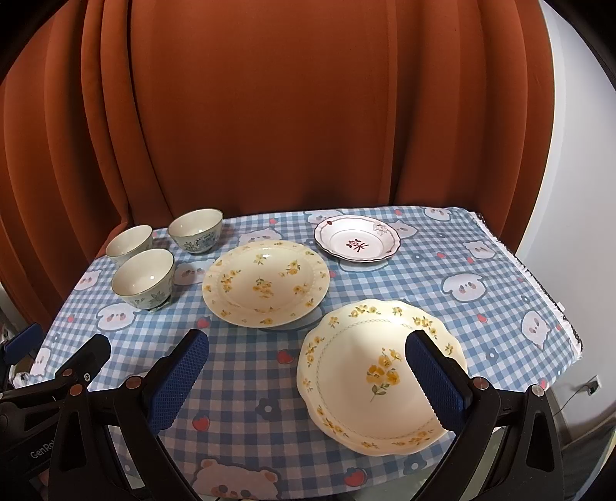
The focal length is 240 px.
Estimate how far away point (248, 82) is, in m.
0.38
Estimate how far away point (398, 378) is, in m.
0.25
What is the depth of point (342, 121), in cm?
46.2
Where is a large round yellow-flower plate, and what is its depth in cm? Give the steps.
Location: (265, 282)
Edge pixels: (202, 284), (329, 284)
Span in pixels = 329 − 202 = 127 px
Physical span ≈ 20.0 cm
Depth = focal length × physical span / span in pixels = 240 × 20.0 / 127 = 37.8 cm
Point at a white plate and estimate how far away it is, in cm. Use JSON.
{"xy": [357, 243], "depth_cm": 48.8}
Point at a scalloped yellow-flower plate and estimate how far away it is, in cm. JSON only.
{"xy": [379, 376], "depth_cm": 25.9}
